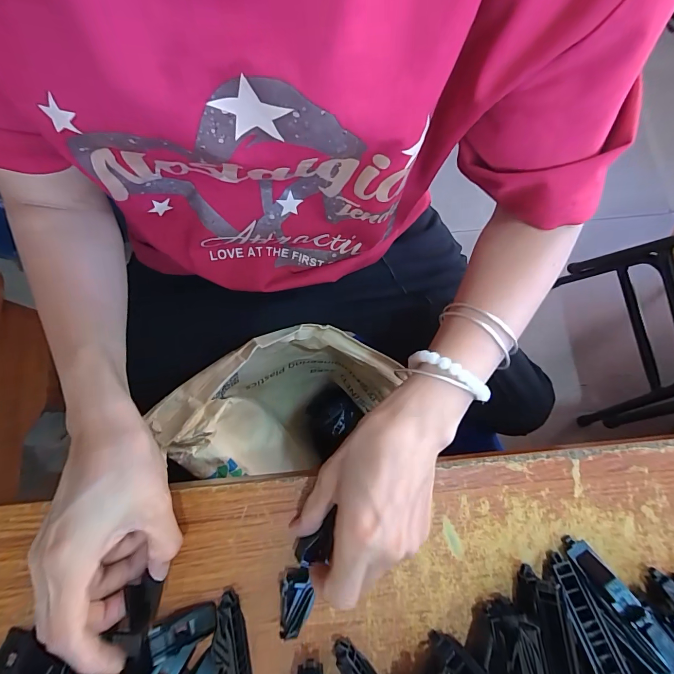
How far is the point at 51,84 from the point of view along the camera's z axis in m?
0.17

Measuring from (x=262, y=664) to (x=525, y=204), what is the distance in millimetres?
355

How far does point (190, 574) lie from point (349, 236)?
29.2cm

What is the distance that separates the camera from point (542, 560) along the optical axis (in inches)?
9.92

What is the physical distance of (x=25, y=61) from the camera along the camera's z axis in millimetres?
157

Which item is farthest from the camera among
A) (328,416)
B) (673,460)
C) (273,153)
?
(328,416)

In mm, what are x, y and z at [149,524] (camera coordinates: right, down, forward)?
(-110, 110, 210)

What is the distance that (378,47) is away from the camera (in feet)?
0.52

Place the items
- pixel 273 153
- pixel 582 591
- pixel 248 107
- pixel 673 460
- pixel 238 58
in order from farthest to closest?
1. pixel 673 460
2. pixel 582 591
3. pixel 273 153
4. pixel 248 107
5. pixel 238 58

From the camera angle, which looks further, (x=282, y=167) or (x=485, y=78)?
(x=282, y=167)

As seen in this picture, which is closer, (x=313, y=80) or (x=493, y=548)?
(x=313, y=80)

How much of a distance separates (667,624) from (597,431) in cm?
69.3

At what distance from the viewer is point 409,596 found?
0.25 metres

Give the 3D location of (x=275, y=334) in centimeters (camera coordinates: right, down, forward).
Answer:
(-7.1, -0.3, 41.8)

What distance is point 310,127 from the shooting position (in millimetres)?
185

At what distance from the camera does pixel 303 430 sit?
2.176 ft

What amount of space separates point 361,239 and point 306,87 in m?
0.17

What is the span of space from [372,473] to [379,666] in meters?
0.15

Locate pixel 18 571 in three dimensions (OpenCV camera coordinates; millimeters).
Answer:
(-221, 163, 248)

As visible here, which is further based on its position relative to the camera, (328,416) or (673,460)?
(328,416)

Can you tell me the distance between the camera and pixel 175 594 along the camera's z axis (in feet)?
0.80

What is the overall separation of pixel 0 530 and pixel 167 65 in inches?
12.57

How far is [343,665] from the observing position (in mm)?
224
